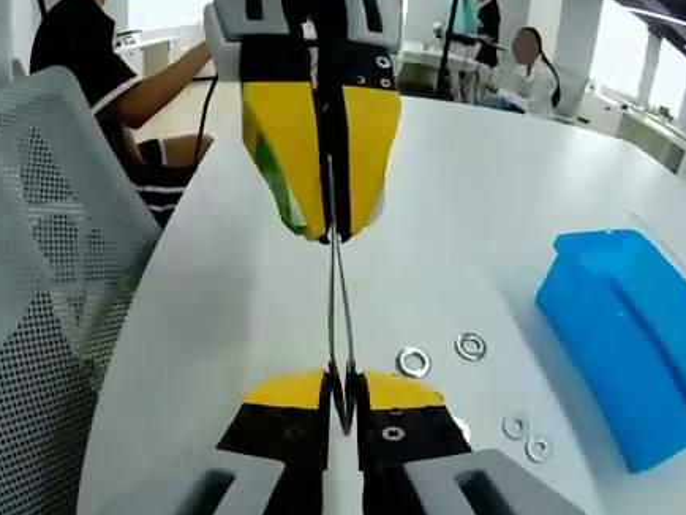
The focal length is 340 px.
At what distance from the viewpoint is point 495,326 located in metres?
0.20

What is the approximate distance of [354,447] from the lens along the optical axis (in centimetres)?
13.6

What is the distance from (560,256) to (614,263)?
0.325ft

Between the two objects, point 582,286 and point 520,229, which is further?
point 520,229

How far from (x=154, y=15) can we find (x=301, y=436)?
5.00 meters

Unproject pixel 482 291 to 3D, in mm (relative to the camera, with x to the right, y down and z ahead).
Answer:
(98, 26, 221)

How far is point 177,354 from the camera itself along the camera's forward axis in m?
0.16

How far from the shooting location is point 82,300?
173mm

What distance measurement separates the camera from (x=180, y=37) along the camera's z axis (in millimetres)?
3303

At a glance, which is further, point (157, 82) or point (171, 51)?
point (171, 51)

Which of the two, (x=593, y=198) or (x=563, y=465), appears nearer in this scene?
(x=563, y=465)

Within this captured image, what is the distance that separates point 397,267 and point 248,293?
0.10 metres

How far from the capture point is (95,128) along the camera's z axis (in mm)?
180

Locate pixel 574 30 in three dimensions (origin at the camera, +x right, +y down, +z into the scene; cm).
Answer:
(279.4, -261.2, 257.4)

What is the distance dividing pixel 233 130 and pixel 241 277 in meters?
0.29

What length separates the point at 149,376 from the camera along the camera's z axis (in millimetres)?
148

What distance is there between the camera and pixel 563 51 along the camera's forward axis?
9.061 ft

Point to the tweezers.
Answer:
[340, 310]
